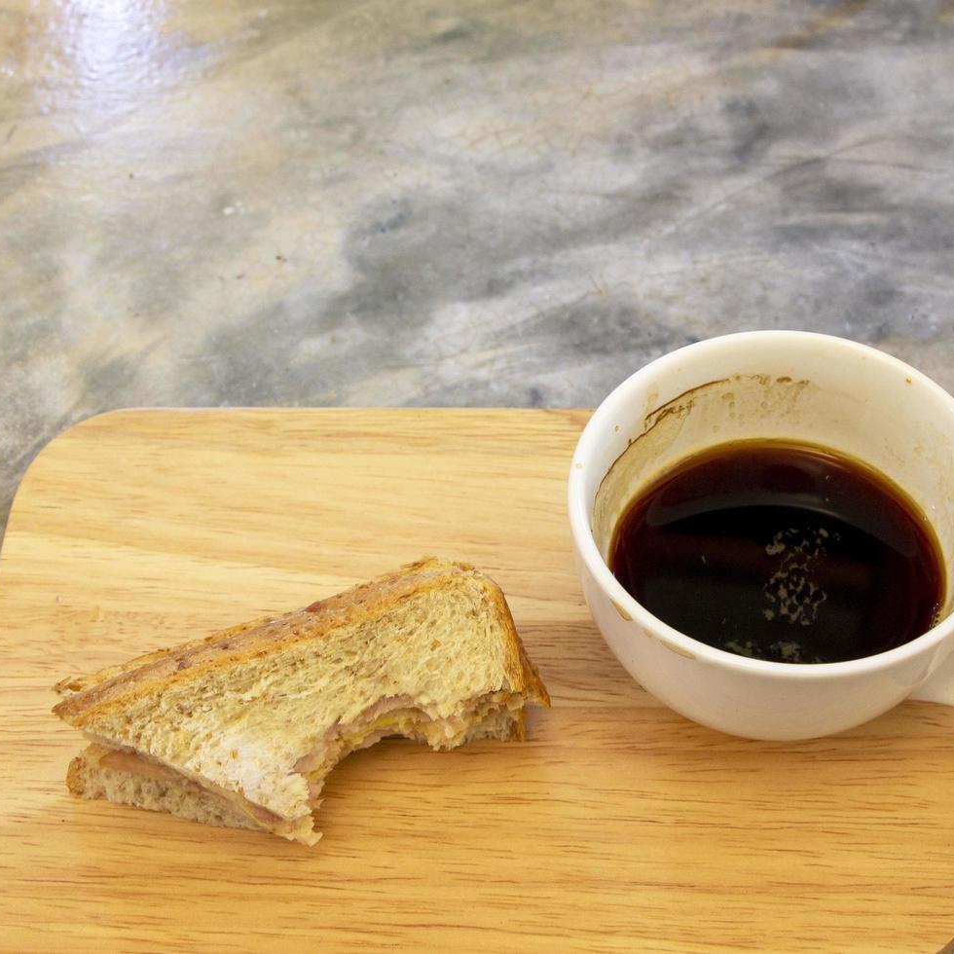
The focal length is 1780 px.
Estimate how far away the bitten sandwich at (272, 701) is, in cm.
41.4
